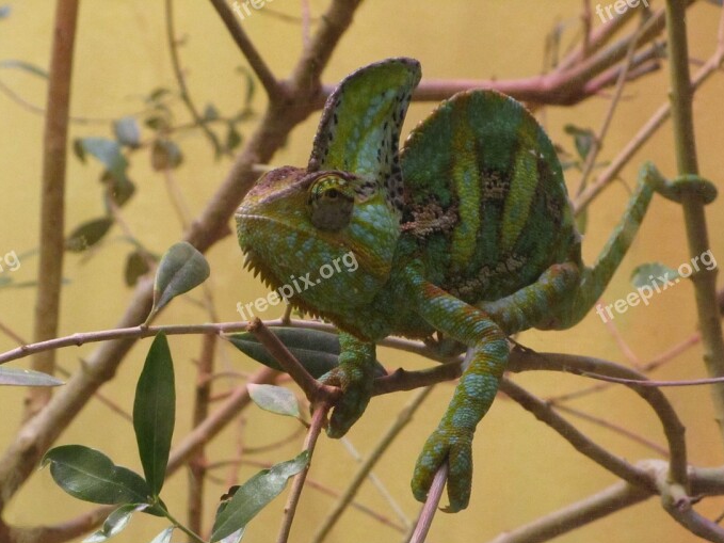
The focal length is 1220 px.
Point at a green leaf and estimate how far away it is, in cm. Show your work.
Position in the image: (156, 412)
Opposite edges: (154, 493), (160, 331)
Size in pixels = √((160 - 154)² + (493 - 331)²) = 162 px
Actual size ≈ 4.8 cm
Distance = focal length × actual size / size in pixels = 1220 × 4.8 / 162 = 36.1 cm
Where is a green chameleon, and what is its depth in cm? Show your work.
Position in the image: (432, 241)
Opposite edges: (278, 169), (573, 322)
Size in pixels = √((573 - 278)² + (322 - 169)²) = 332 px
Actual size ≈ 10.9 cm
Distance = focal length × actual size / size in pixels = 1220 × 10.9 / 332 = 40.1 cm
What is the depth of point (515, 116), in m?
0.42
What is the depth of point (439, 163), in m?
0.42
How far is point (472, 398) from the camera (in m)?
0.37
